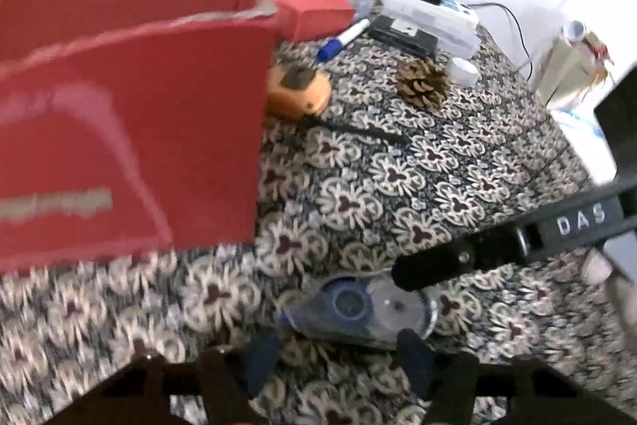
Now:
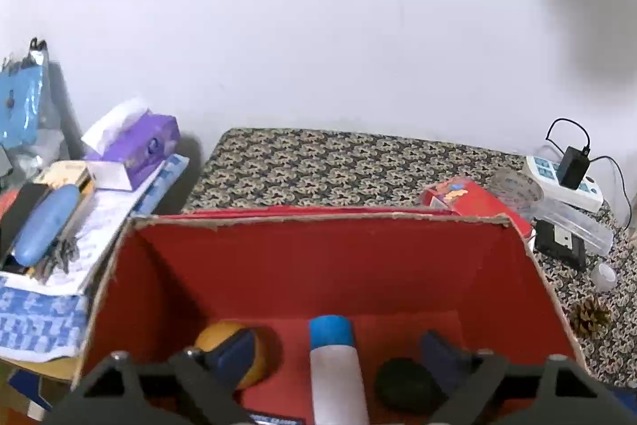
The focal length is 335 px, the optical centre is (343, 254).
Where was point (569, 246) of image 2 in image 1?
[411, 34]
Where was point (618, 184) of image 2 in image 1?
[515, 34]
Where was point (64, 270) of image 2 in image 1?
out of view
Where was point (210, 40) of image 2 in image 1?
out of view
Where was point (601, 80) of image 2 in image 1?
out of view
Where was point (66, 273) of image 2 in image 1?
out of view
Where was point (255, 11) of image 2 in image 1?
out of view
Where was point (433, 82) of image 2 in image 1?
out of view
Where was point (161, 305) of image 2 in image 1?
out of view
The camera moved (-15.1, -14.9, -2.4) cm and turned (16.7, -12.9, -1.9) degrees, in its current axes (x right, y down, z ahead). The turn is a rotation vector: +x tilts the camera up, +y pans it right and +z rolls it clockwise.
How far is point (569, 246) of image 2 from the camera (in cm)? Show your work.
Same point in image 1: (411, 34)
Lens distortion: too large to triangulate
Depth ≈ 39.9 cm
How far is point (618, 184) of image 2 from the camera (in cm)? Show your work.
Same point in image 1: (515, 34)
Lens distortion: too large to triangulate
Depth ≈ 65.8 cm
